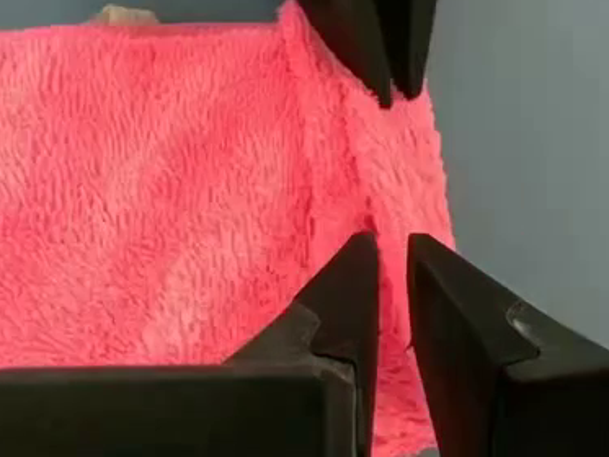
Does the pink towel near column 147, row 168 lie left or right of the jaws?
Left
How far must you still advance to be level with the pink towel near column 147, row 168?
6.3 centimeters
